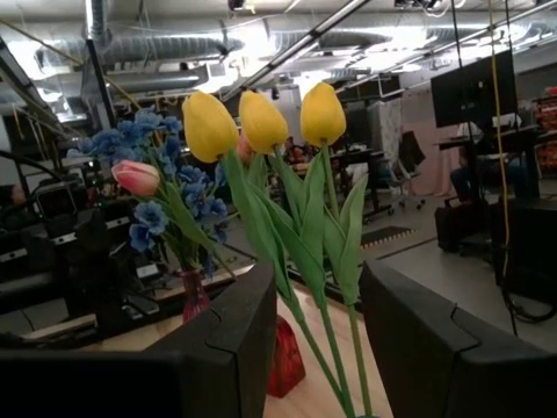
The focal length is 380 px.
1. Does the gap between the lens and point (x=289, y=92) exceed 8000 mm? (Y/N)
N
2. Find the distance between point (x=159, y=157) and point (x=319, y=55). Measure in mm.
5282 mm
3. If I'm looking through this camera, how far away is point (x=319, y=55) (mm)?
5244 mm
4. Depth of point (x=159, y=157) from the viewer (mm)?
447 mm
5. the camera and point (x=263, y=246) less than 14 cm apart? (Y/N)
N
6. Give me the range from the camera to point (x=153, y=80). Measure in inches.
197.2 in
